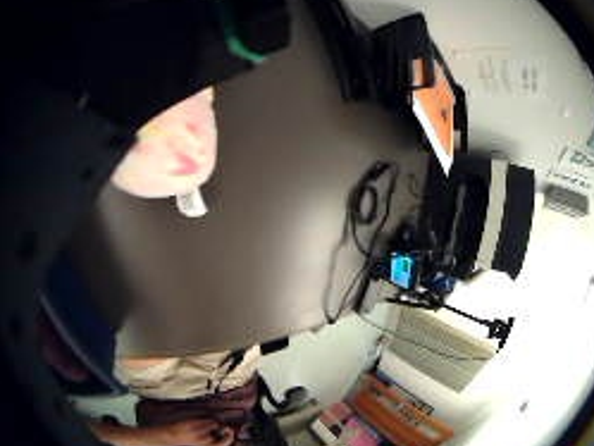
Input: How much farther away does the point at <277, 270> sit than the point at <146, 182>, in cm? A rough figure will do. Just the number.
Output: 17
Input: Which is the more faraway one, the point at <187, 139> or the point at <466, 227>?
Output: point at <466, 227>
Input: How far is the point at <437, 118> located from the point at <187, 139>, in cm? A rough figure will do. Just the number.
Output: 47
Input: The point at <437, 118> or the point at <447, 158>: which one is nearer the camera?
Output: point at <437, 118>
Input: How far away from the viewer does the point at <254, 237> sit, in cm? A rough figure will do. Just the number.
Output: 25
